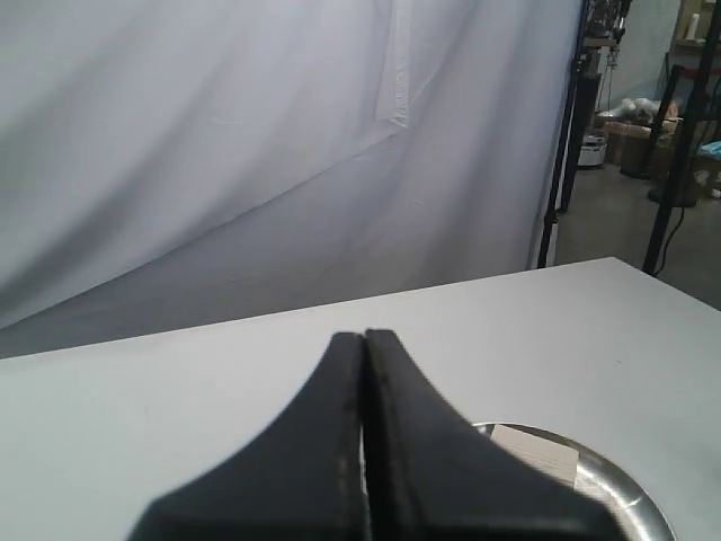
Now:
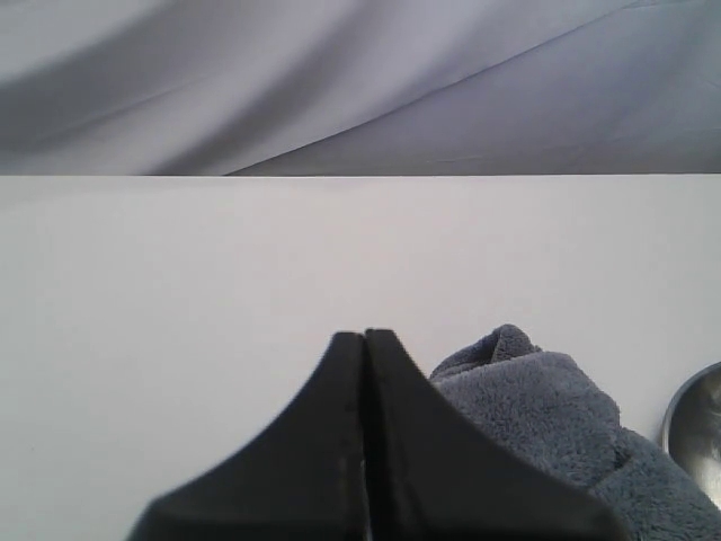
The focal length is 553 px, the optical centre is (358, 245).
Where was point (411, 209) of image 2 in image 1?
[218, 358]
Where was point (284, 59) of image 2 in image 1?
[68, 215]
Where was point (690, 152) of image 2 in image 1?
[410, 251]
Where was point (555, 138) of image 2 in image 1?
[316, 252]
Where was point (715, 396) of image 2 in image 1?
hidden
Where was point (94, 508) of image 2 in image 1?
out of view
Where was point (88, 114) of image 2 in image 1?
out of view
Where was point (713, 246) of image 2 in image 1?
[420, 352]
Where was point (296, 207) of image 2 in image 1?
[118, 375]
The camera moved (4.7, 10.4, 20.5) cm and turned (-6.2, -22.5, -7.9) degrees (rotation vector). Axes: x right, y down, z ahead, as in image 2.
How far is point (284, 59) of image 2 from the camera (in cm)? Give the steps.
In image 1: (68, 215)
Lens distortion: small
With the camera's turn undone = (68, 215) rotated by (6.2, 22.5, 7.9) degrees = (315, 139)
Disparity in y = 139 - 59 = 80 px
Pixels from centre = 139 - 245 = -106 px
Depth = (focal length · move down - pixels from centre · move ahead) / disparity = (553 · 10.4 - (-106) · 20.5) / 80 = (5751.2 - (-2173)) / 80 = 7924.2 / 80 = 99.1 cm
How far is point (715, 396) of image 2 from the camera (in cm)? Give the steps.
In image 1: hidden, so can't triangulate
Estimated depth ≈ 35.2 cm
